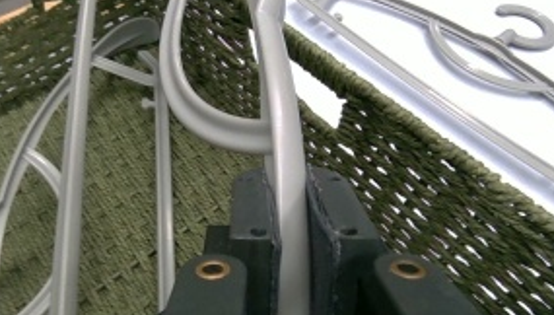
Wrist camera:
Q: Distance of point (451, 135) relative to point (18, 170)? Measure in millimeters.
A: 311 millimeters
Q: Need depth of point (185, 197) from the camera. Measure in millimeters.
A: 288 millimeters
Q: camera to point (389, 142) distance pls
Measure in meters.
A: 0.204 meters
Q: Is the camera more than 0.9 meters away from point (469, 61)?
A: no
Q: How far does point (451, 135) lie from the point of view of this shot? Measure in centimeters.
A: 34.4 centimeters
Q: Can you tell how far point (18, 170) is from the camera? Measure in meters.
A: 0.243 meters
